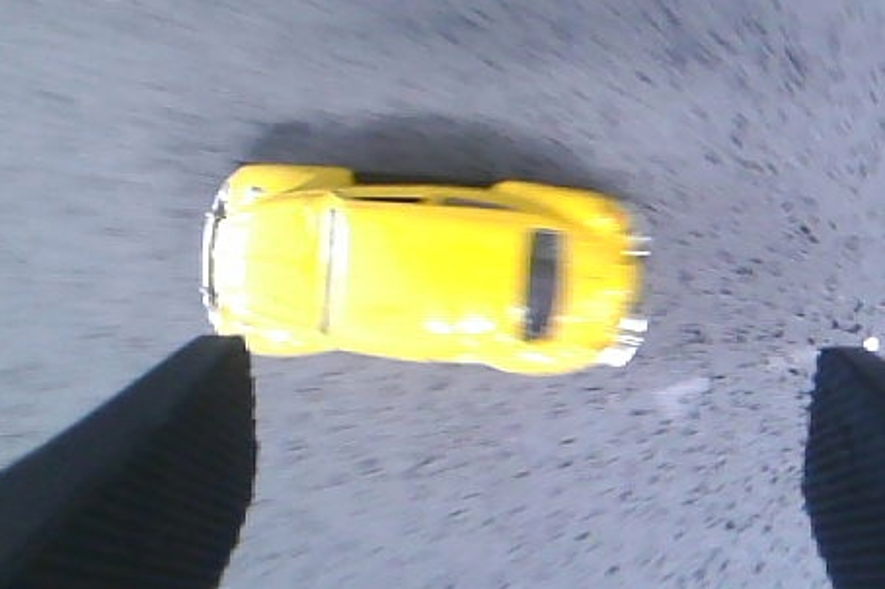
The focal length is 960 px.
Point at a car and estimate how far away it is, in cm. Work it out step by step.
Position in the image: (513, 277)
Edge pixels: (419, 360), (431, 183)
Span in pixels = √((431 − 419)² + (360 − 183)²) = 177 px
Physical span ≈ 4.2 cm
Distance from the camera = focal length × physical span / span in pixels = 960 × 4.2 / 177 = 22.8 cm
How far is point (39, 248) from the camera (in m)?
0.271
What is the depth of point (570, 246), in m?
0.223
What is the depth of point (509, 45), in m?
0.256
